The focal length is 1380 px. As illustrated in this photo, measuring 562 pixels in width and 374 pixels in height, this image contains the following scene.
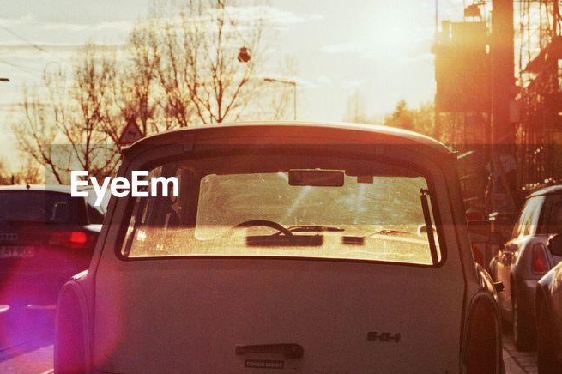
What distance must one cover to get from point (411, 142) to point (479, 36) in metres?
39.9

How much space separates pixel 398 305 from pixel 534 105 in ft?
102

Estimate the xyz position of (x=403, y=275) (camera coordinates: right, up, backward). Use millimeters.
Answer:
(441, -319, -4987)

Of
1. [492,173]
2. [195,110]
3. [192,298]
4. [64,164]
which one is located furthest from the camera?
[64,164]

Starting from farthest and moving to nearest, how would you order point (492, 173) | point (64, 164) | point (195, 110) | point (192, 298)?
point (64, 164), point (195, 110), point (492, 173), point (192, 298)

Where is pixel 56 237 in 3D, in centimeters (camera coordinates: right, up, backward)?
(-250, -56, -1521)

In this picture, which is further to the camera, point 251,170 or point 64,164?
point 64,164

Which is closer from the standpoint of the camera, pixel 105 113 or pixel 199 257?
pixel 199 257

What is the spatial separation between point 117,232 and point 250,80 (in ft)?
189

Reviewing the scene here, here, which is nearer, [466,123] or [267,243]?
[267,243]

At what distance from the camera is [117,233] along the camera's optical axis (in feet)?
17.2

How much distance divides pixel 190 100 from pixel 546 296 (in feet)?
171

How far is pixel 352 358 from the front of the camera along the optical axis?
4.94 metres

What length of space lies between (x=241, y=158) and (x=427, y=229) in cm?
76

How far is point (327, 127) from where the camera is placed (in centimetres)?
529

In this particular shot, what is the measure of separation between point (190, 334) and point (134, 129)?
2003cm

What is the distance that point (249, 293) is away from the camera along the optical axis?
4955mm

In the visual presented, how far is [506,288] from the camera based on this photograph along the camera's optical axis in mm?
13991

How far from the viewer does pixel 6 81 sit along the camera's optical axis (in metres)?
75.4

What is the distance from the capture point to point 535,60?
37.9 metres

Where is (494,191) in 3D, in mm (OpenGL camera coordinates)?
(3599, -79, -23469)

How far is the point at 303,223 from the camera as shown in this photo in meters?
5.52

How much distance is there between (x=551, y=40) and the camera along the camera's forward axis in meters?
31.5
